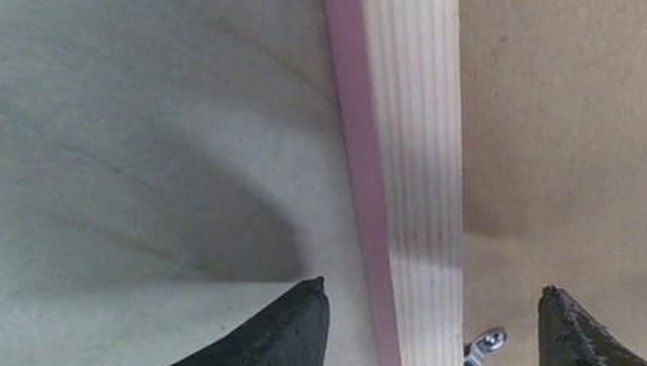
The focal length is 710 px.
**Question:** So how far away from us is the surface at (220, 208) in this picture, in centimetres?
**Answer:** I'd say 13.8 centimetres.

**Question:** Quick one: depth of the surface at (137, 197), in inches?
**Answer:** Approximately 5.2 inches.

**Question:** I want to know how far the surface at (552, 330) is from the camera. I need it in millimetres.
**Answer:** Roughly 115 millimetres.

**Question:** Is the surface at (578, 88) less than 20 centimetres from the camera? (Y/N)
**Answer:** Y

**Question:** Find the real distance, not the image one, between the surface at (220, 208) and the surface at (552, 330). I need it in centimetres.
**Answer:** It comes to 6.4 centimetres.

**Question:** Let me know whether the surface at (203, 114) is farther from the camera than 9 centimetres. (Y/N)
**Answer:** Y

